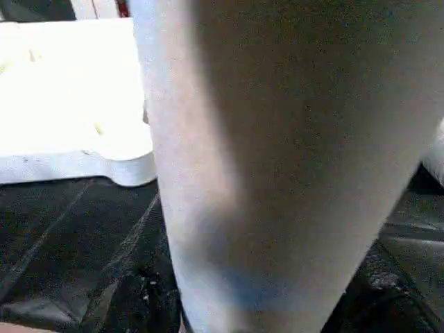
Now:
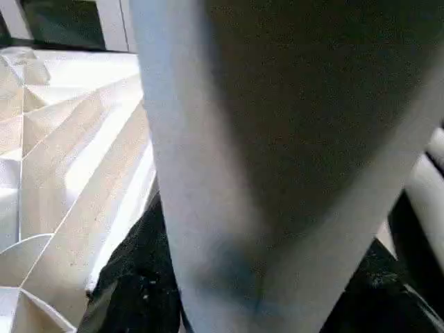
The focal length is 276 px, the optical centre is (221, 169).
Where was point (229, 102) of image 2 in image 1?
out of view
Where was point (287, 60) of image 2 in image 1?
out of view
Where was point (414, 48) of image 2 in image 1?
out of view
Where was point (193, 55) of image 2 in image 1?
out of view
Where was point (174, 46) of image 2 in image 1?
out of view
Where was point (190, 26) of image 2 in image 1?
out of view
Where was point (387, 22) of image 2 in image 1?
on the gripper
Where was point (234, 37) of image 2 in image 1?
out of view
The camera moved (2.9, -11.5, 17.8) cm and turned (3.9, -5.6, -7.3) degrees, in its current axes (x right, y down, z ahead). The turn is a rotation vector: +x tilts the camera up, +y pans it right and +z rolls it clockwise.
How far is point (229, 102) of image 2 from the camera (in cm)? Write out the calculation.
Same point in image 1: out of view, so can't triangulate
Depth by eye ≈ 4.1 cm
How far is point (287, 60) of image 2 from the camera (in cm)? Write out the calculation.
Same point in image 1: out of view, so can't triangulate
Depth by eye ≈ 3.7 cm
